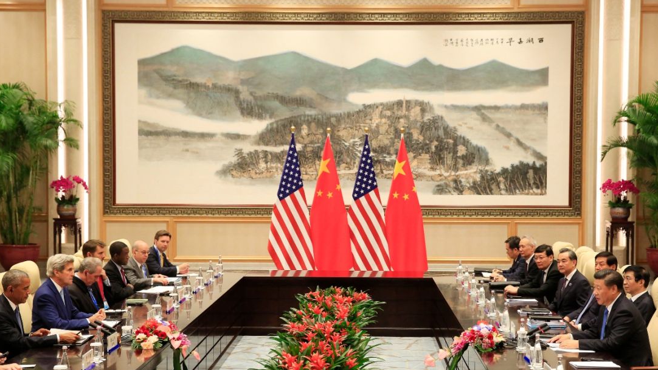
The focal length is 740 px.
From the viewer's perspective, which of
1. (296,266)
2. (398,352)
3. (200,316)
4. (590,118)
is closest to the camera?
(200,316)

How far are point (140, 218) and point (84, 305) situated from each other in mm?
5606

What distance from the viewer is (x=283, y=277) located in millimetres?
7564

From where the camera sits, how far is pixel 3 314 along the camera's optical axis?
423 cm

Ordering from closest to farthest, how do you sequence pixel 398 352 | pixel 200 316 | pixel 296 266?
pixel 200 316, pixel 398 352, pixel 296 266

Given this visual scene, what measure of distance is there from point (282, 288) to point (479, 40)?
5468mm

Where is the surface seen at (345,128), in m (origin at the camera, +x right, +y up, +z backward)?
(0.25, 0.85, -11.13)

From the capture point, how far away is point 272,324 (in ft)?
24.8

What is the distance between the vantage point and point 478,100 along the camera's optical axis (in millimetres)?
11070

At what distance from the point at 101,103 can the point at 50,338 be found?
727 cm

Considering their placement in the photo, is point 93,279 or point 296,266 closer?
point 93,279

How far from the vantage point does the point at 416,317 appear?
24.7ft

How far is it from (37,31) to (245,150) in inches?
139

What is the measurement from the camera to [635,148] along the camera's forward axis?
10.1 meters

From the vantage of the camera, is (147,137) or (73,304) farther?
(147,137)

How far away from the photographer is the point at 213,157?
11.2 meters

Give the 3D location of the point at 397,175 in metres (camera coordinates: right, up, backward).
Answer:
(0.85, 0.12, -9.16)

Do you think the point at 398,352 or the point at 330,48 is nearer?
the point at 398,352

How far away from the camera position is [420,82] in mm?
11073

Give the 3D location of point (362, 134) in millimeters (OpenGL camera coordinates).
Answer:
(510, 758, -11115)

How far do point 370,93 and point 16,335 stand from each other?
7.61m

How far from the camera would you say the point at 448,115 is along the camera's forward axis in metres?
11.1

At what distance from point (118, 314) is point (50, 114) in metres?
5.72
